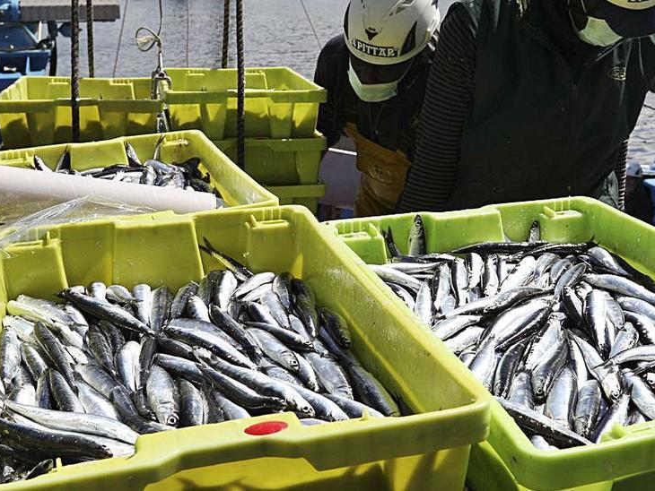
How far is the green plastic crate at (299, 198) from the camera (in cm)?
433.2
